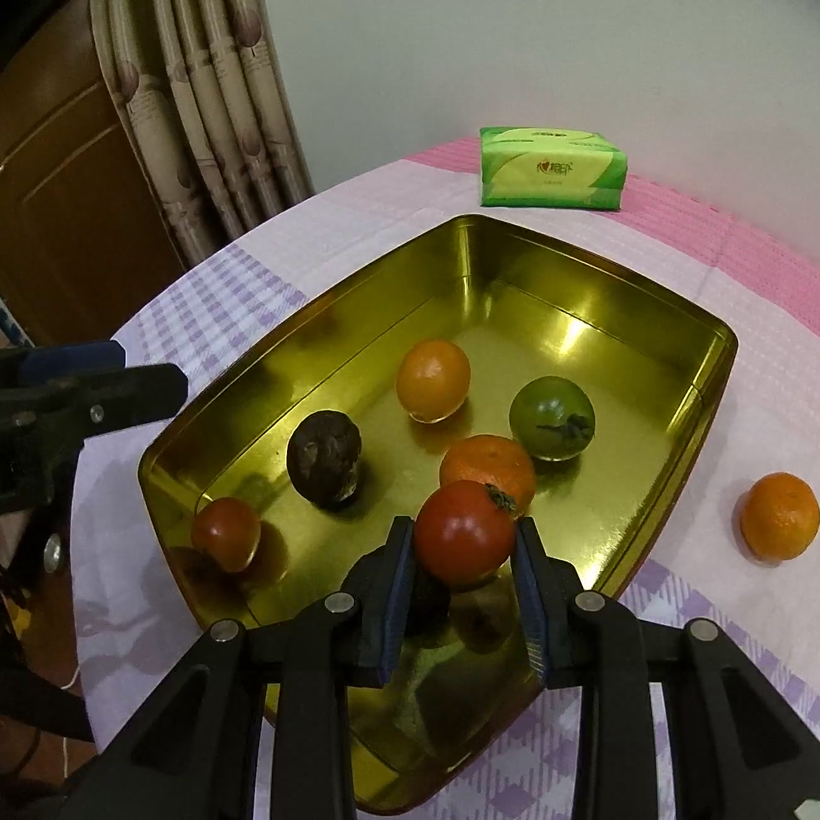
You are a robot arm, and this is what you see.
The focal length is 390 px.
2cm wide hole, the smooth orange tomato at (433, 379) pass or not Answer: no
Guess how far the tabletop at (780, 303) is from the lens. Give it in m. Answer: about 0.226m
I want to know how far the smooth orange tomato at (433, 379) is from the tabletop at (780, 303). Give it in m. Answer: about 0.291m
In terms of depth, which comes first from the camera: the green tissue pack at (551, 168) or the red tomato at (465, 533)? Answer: the red tomato
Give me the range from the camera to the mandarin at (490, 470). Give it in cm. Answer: about 13.7cm
